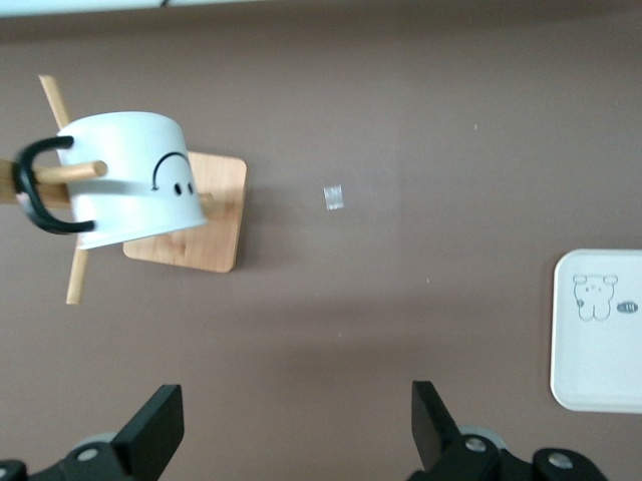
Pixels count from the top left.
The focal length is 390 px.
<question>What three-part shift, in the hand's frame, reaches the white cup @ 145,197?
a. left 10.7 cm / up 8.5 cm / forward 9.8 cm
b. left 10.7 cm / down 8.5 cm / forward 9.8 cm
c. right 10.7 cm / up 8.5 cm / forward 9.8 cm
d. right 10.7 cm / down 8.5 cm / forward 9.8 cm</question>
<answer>a. left 10.7 cm / up 8.5 cm / forward 9.8 cm</answer>
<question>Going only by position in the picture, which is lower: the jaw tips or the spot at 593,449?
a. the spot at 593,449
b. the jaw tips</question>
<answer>a. the spot at 593,449</answer>
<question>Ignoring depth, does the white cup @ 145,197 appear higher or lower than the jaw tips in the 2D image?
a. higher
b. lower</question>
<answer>a. higher</answer>
